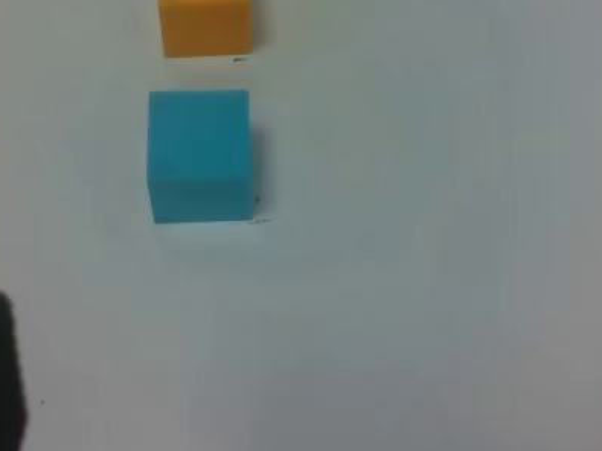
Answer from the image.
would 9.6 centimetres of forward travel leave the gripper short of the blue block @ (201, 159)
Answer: yes
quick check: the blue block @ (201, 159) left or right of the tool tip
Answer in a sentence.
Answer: The side of the gripper that the blue block @ (201, 159) is on is the left.
